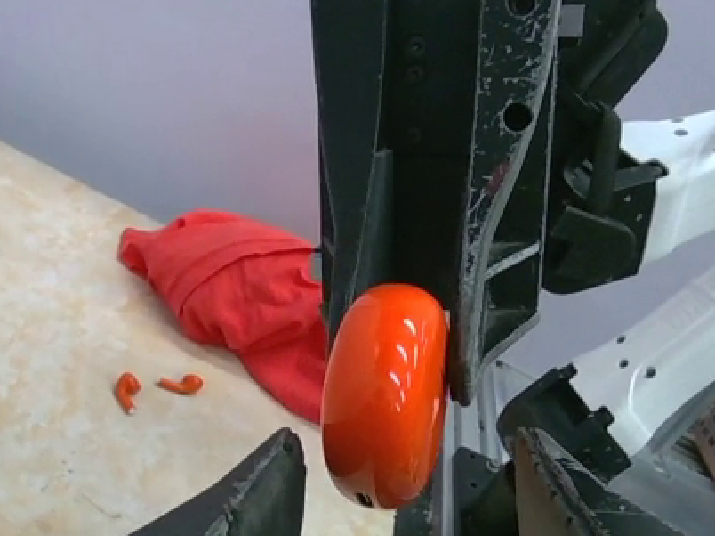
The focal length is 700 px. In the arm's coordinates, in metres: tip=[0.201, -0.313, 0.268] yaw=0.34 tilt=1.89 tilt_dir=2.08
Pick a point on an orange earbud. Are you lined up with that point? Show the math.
Orange earbud: at (386, 389)
Spot straight below the gripper: (410, 444)
Error right in the image ≈ -0.013 m
Error up in the image ≈ -0.009 m, ignoring height (the point only appears above the landing spot because of the viewpoint)
Image right, in the arm's axes = (cos(yaw), sin(yaw)) = (cos(0.34), sin(0.34)) = (0.943, 0.333)
Image up, in the arm's axes = (-sin(yaw), cos(yaw)) = (-0.333, 0.943)
Move = error right × image right + error up × image up = -0.013 × (0.943, 0.333) + (-0.009) × (-0.333, 0.943) = (-0.009, -0.013) m
Target = tip + move = (0.201, -0.313) + (-0.009, -0.013) = (0.192, -0.326) m
Length of the move = √((-0.009)² + (-0.013)²) = 0.016 m
Lined up (within 0.02 m)? 0.016 < 0.02, so yes
